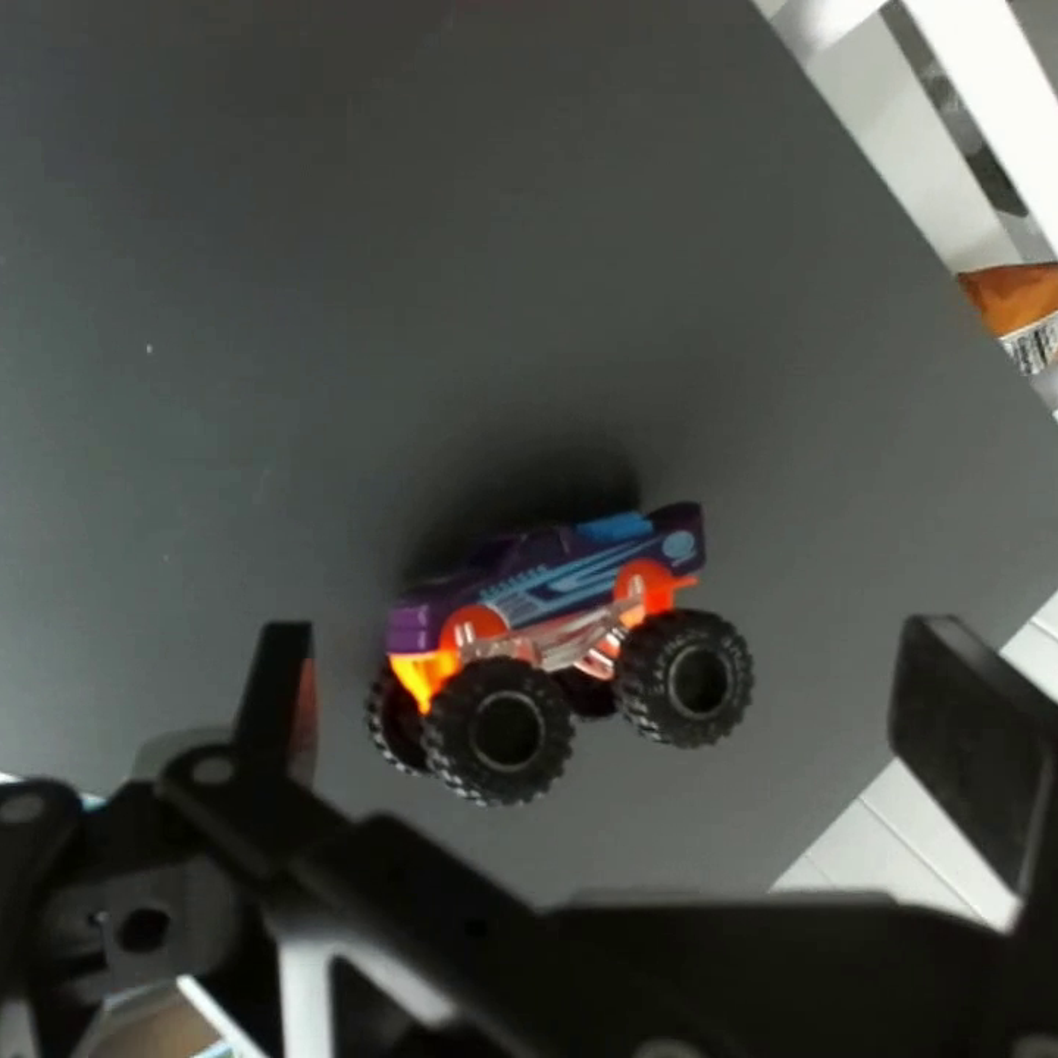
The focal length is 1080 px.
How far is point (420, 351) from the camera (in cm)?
20.0
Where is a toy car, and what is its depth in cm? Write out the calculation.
Position in the image: (541, 637)
Edges: (368, 714), (694, 611)
Apparent size = sqrt((694 - 368)^2 + (714 - 611)^2) = 342 px
Actual size: about 6.7 cm
Depth = focal length * actual size / apparent size = 1080 * 6.7 / 342 = 21.2 cm
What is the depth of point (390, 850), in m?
0.094
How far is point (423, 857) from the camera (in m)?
0.093
